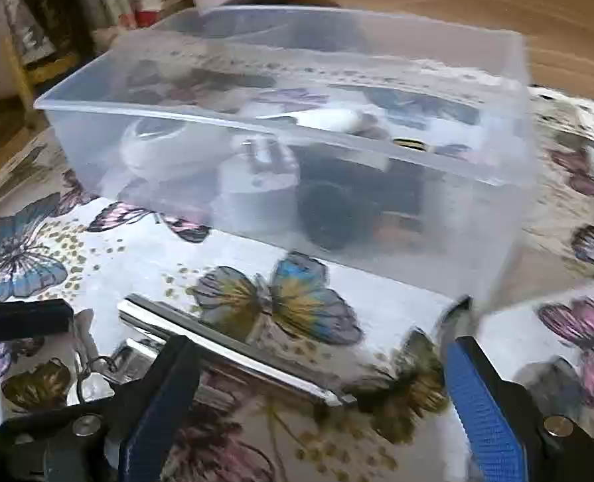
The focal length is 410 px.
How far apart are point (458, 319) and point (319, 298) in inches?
2.43

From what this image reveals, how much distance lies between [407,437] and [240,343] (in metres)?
0.077

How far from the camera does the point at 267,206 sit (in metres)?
0.180

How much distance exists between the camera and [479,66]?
0.249 metres

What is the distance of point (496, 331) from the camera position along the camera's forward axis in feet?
0.520

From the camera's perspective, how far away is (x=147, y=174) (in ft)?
0.661

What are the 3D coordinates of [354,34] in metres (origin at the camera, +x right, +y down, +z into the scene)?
(0.040, -0.149, 0.267)

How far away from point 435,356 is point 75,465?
5.37 inches

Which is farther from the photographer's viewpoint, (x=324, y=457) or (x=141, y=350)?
(x=141, y=350)

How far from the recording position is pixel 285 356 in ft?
0.531

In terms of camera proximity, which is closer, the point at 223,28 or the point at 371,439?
the point at 371,439

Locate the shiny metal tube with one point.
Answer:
(231, 353)

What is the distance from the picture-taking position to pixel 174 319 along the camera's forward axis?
17.5cm

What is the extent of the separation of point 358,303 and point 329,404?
0.048 m

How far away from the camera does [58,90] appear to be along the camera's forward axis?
0.205 metres

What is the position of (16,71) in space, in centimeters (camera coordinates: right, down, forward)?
(-30.9, -18.4, 34.2)

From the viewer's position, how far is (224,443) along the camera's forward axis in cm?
13.9

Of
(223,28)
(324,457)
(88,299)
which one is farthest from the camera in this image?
(223,28)
